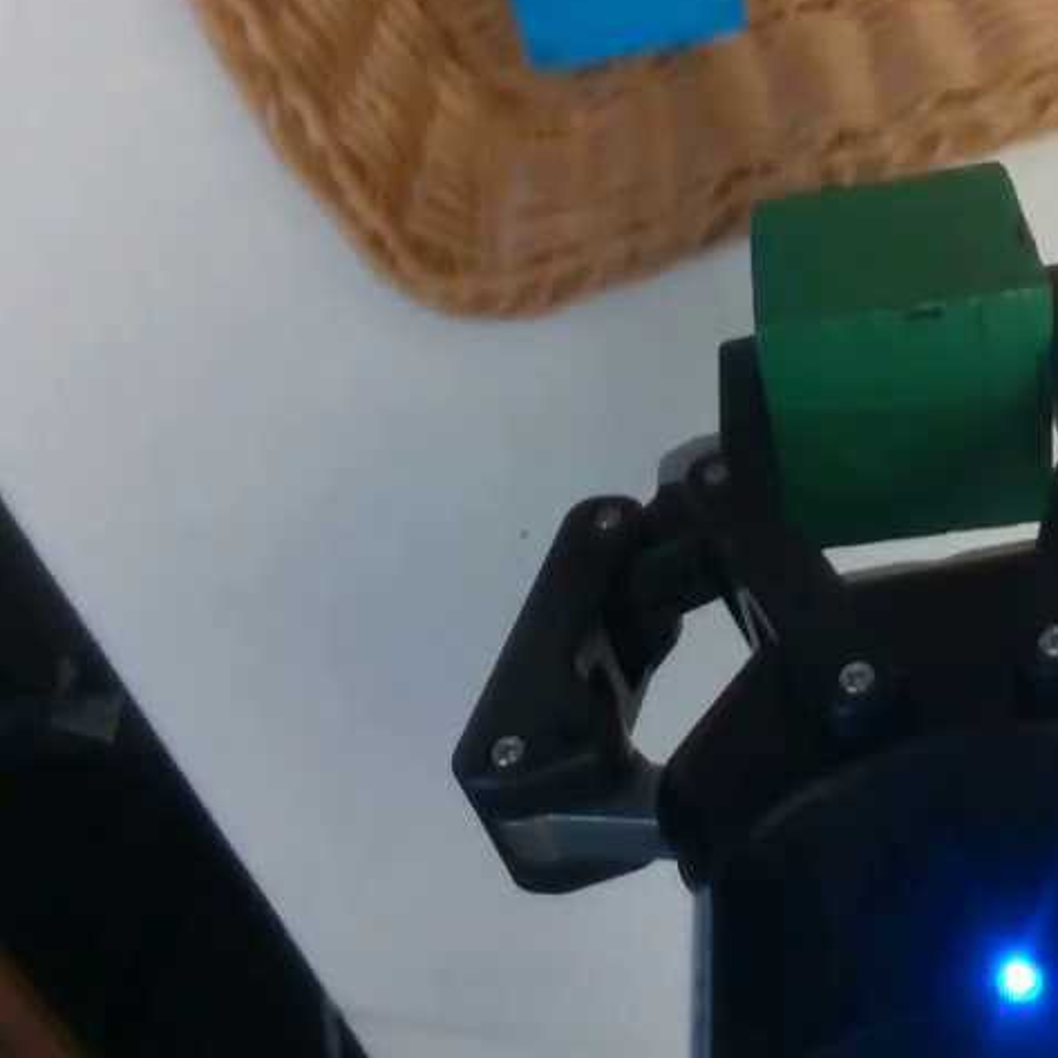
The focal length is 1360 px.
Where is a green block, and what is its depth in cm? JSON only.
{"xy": [895, 437], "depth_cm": 19.6}
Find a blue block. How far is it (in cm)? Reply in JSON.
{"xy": [571, 23], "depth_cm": 30.3}
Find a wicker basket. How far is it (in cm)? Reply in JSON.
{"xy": [502, 186], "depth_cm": 36.7}
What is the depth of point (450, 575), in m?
0.49
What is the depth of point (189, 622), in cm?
51.8
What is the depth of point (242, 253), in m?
0.42
